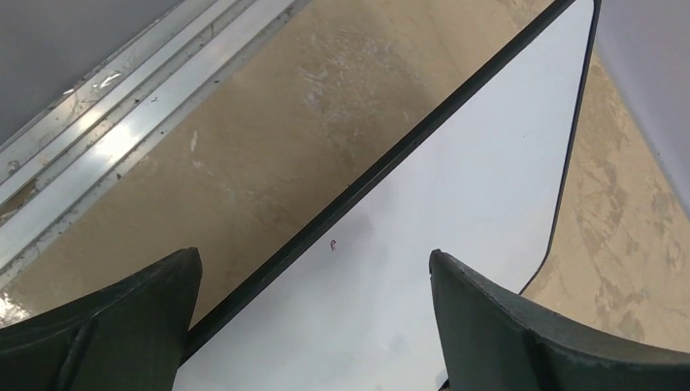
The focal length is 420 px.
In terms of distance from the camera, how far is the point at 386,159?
0.17 meters

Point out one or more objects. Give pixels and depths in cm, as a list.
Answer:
- metal rail [62,178]: 27.8 cm

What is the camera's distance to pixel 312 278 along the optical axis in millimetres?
166

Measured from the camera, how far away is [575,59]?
0.23 meters

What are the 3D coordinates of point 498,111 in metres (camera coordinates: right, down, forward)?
(0.073, -0.040, 0.199)

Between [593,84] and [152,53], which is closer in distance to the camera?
[152,53]

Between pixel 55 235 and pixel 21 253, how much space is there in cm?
2.2

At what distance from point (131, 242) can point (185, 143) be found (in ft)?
0.26

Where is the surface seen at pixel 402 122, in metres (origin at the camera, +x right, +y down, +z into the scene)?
(0.052, -0.067, 0.383)

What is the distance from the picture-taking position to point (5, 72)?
25.2 centimetres

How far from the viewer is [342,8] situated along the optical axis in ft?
1.16

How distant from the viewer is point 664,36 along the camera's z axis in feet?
1.55

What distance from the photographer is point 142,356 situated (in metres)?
0.10

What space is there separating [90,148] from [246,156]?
0.11m

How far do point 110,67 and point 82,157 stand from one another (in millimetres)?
67

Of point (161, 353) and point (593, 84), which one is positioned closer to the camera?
point (161, 353)

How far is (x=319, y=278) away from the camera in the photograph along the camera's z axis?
0.17 meters
